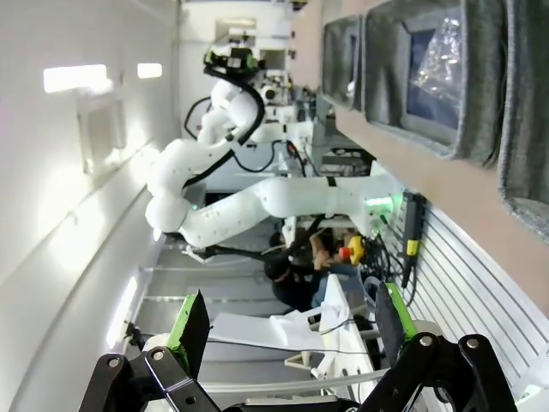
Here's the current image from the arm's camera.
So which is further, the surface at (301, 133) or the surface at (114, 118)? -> the surface at (114, 118)
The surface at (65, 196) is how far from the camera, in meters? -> 2.09 m
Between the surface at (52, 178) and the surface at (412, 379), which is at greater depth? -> the surface at (52, 178)
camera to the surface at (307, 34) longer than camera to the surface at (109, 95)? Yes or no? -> no
